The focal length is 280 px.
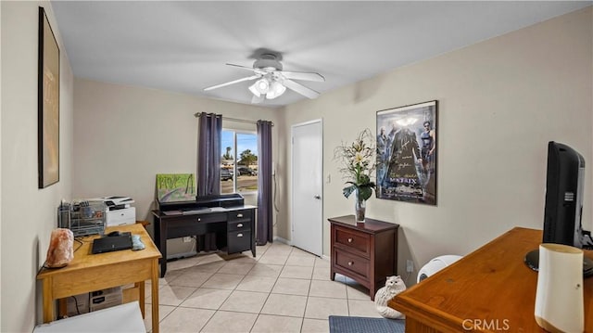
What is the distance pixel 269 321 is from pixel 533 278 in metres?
2.04

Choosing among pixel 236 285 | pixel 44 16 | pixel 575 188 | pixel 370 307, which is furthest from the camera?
pixel 236 285

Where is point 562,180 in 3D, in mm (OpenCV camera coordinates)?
(953, 50, 1001)

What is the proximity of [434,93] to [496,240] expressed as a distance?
1.66 meters

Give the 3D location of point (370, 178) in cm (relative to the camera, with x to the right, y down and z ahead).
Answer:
(87, 14, 331)

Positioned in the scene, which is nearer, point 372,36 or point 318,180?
point 372,36

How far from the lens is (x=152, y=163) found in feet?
12.7

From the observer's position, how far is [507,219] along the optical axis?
2.24 meters

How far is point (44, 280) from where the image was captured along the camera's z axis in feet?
5.07

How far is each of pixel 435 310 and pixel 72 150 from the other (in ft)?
13.1

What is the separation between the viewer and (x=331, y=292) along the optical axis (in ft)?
9.77

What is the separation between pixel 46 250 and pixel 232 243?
7.57 ft

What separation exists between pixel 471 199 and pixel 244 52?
241 cm

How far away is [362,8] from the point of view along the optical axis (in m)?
1.87

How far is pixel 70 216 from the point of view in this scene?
2.31m

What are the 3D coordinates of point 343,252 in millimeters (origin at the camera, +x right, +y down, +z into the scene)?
(528, 973, 3158)

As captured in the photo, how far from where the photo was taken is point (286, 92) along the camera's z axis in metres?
3.94

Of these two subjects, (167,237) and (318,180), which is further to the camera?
(318,180)

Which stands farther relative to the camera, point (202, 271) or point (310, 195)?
point (310, 195)

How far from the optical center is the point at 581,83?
6.24 ft

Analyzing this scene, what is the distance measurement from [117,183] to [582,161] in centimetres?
427

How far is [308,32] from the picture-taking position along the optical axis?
85.6 inches

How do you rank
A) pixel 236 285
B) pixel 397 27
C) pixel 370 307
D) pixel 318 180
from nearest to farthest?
pixel 397 27
pixel 370 307
pixel 236 285
pixel 318 180
